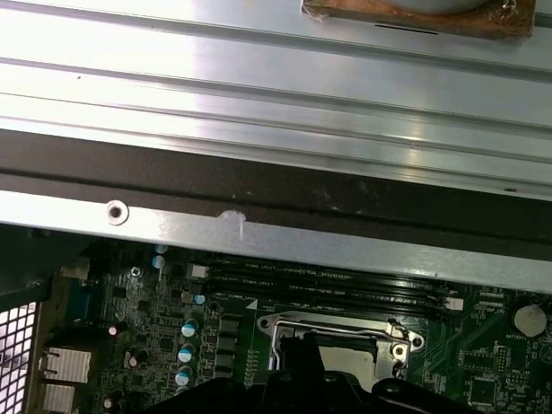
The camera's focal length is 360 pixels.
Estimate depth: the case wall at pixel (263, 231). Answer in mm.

Roughly 70 mm from the viewpoint.

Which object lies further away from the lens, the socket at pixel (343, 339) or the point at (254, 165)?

I think the socket at pixel (343, 339).

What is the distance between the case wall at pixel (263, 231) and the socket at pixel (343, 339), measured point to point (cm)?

It's about 16.5 cm.

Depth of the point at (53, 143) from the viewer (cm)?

Around 6.9 cm.

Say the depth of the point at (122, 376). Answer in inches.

That's 8.4 in.

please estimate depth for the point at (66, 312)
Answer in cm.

About 20.2 cm.

